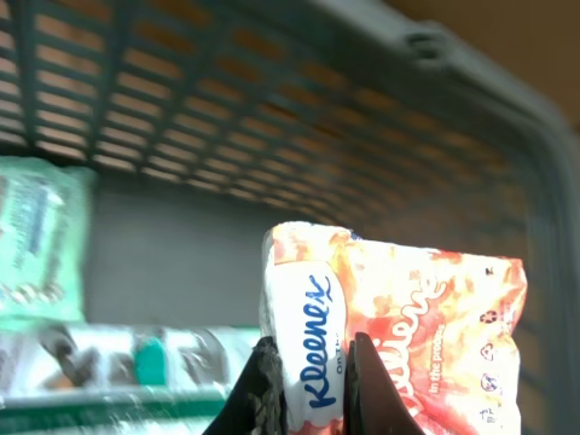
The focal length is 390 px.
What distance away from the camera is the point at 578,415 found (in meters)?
0.215

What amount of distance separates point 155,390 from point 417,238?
0.234m

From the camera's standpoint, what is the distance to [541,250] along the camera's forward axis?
238mm

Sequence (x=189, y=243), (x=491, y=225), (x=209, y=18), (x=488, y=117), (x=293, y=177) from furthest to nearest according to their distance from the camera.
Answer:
(x=189, y=243) → (x=293, y=177) → (x=491, y=225) → (x=488, y=117) → (x=209, y=18)

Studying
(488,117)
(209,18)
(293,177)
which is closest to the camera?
(209,18)

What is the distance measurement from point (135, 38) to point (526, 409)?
311 millimetres

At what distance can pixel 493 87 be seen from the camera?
200 millimetres

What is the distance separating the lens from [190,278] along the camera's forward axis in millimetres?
356

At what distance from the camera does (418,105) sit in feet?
0.715

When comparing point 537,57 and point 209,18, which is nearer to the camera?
point 209,18

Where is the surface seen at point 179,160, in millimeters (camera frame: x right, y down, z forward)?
(-83, -44, 309)

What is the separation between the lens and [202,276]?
1.188 ft

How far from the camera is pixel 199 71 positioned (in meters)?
0.209

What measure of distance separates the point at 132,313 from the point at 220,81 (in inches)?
8.23

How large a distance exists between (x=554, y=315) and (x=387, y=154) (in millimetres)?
151

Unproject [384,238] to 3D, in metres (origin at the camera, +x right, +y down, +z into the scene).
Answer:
(0.089, 0.020, 0.362)

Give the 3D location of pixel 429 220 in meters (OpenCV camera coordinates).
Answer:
(0.116, 0.002, 0.316)

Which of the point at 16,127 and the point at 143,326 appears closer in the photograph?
the point at 16,127

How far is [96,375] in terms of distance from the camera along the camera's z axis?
0.910ft

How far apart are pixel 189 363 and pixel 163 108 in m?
0.192

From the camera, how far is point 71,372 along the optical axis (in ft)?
0.893

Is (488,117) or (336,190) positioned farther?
(336,190)

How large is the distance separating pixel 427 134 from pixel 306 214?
18.0cm
